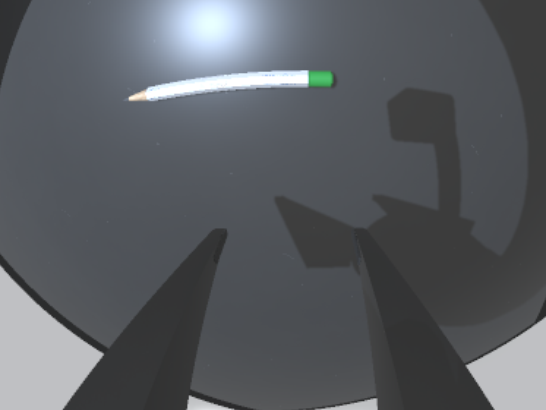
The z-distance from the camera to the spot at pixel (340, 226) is 0.181 m.
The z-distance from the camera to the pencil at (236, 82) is 0.123 m.
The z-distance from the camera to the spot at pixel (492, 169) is 0.139 m.
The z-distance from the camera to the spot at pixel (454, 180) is 0.150 m.
